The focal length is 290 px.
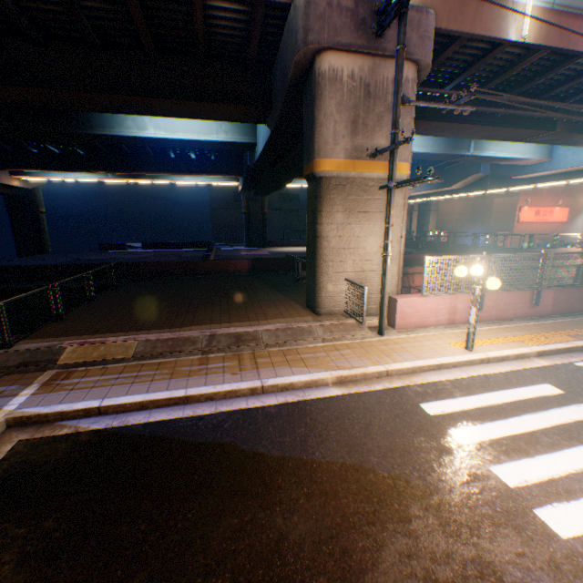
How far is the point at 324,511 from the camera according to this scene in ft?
11.6

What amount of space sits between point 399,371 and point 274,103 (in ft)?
35.4

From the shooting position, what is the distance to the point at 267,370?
21.5 feet

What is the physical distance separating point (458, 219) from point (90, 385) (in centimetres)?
4380

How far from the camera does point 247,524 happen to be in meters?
3.40

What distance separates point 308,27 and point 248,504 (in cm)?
1072

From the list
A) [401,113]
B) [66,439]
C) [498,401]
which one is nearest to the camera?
[66,439]

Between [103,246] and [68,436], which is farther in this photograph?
[103,246]

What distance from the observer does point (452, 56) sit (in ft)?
37.2

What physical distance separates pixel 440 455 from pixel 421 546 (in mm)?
1512

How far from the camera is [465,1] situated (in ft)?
30.9

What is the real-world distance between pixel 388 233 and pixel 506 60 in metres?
10.6

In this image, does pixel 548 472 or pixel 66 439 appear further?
pixel 66 439

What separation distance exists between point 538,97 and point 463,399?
16.6 m

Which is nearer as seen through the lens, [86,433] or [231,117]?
[86,433]

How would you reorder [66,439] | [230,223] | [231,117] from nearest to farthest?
[66,439] → [231,117] → [230,223]

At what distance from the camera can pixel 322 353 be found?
7.38m

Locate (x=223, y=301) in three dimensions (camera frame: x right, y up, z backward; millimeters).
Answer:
(-2759, -389, -11852)

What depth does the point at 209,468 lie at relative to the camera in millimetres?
4176

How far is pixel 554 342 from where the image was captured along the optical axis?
316 inches

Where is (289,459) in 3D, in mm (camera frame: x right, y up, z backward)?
(-34, -2498, -4332)

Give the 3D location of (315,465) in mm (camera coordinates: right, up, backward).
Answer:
(349, -2522, -4215)

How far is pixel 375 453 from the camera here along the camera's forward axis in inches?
175
